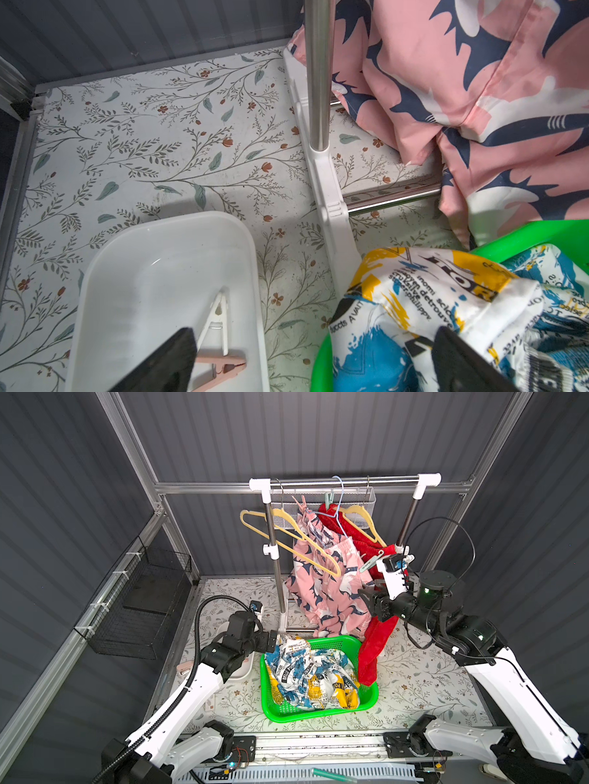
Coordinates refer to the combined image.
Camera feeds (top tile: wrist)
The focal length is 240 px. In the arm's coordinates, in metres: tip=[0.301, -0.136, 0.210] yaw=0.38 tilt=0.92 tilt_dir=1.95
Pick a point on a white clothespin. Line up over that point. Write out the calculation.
White clothespin: at (215, 319)
Going straight down, the gripper lands at: (313, 330)
Offset right in the image ≈ -0.105 m
Offset up in the image ≈ 0.011 m
Image right, in the arm's axes = (cos(yaw), sin(yaw)) = (cos(0.38), sin(0.38)) = (0.929, 0.371)
Image up, in the arm's axes = (-sin(yaw), cos(yaw)) = (-0.371, 0.929)
Move = offset right * image right + offset up * image up = -0.105 * (0.929, 0.371) + 0.011 * (-0.371, 0.929) = (-0.102, -0.029) m
Target = tip + move = (0.301, -0.136) + (-0.102, -0.029) = (0.199, -0.165) m
Length of the move = sqrt((-0.102)^2 + (-0.029)^2) = 0.106 m
Lined up already (within 0.02 m)? 0.106 >= 0.02, so no
